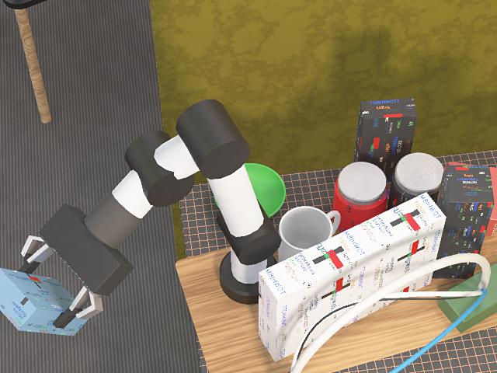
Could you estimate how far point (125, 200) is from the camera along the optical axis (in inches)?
62.54

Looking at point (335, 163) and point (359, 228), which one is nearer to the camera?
point (359, 228)

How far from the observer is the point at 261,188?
1980 mm

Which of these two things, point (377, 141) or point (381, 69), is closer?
point (377, 141)

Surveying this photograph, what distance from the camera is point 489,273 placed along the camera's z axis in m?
1.75

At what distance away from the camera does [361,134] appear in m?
1.88

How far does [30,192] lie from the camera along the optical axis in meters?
2.95

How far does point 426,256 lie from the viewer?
1.78 m

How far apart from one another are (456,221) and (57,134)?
1581 millimetres

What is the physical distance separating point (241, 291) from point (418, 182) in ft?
1.09

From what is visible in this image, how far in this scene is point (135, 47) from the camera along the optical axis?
325.1cm

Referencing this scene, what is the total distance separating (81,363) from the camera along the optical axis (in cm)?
265.8

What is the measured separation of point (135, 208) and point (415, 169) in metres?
0.49

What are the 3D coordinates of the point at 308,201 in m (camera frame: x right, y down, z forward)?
(0.105, 0.026, 1.969)

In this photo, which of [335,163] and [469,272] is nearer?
[469,272]

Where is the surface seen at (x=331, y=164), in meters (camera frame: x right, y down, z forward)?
(0.189, -0.050, 2.556)

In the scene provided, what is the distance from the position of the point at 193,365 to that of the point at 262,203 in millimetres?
808
